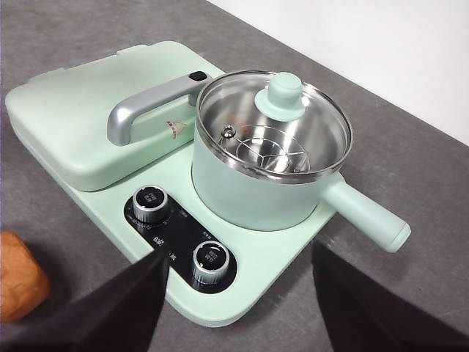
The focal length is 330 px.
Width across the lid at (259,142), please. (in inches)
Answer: 3.9
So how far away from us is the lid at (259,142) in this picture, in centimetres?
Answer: 39.1
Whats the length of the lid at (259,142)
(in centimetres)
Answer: 15.5
